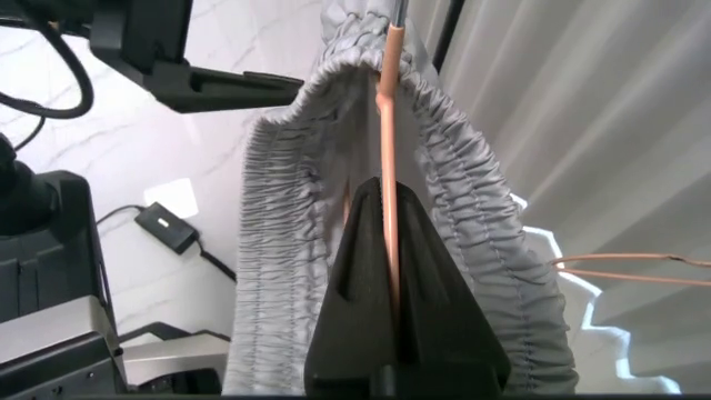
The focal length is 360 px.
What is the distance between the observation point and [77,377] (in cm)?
42.7

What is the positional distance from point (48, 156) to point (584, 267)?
200.2 cm

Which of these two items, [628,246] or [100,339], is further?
[628,246]

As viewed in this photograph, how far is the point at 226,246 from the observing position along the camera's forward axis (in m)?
1.253

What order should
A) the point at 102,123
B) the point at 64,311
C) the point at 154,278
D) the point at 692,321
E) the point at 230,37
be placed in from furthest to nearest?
the point at 230,37, the point at 102,123, the point at 154,278, the point at 692,321, the point at 64,311

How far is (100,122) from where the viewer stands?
4.774 feet

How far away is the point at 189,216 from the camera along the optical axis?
1.293 m

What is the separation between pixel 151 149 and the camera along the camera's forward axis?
1.421 meters

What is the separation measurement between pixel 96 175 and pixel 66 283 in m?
1.071

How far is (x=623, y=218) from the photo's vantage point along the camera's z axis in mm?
1049

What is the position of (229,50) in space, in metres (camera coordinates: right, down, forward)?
(-0.621, -0.743, 1.787)

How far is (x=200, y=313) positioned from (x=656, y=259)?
135.4 cm

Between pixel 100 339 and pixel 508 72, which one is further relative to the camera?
pixel 508 72

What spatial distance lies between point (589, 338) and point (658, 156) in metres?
0.635

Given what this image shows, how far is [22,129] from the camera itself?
4.450ft

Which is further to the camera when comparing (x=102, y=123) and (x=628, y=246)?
(x=102, y=123)

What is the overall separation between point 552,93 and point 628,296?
2.227 feet

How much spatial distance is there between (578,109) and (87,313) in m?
1.262

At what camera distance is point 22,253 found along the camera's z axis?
18.37 inches

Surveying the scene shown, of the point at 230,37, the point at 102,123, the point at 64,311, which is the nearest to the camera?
the point at 64,311

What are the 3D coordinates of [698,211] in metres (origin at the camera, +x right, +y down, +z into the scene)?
(0.851, 0.032, 0.870)

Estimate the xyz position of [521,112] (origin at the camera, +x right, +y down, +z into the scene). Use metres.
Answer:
(0.597, -0.306, 1.267)

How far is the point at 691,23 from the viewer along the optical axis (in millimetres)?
764
